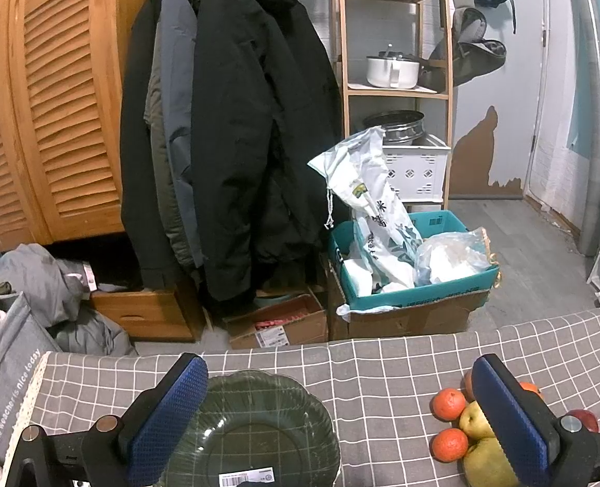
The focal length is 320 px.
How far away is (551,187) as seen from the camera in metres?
1.46

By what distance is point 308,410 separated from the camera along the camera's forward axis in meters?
0.35

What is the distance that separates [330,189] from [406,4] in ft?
2.63

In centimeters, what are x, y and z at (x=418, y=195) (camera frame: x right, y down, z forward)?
(32.8, -13.8, 84.0)

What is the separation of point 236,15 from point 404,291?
2.110ft

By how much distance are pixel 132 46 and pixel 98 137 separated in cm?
22.2

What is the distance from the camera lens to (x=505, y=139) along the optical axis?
59.45 inches

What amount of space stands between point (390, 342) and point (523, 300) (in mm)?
888

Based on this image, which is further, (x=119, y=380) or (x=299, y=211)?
(x=299, y=211)

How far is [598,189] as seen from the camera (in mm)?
1010

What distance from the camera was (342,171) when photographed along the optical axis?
0.59m

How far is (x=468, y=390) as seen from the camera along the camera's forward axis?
1.190 feet

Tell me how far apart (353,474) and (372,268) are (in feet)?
1.51

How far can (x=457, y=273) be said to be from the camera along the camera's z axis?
64.3 cm

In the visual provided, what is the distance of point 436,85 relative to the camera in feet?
2.61

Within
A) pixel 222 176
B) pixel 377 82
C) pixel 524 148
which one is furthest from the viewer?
pixel 524 148

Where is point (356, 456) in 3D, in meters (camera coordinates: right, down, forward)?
(0.060, 0.250, 0.312)

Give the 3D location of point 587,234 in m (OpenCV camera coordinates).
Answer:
(1.420, -0.073, 1.109)

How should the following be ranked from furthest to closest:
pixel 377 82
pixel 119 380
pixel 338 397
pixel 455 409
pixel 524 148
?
pixel 524 148 > pixel 377 82 > pixel 119 380 > pixel 338 397 > pixel 455 409

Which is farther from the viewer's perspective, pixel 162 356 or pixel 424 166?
pixel 424 166

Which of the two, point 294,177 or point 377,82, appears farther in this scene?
point 377,82

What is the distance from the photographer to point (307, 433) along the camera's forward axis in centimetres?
35.0

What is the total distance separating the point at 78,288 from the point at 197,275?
1.331 feet
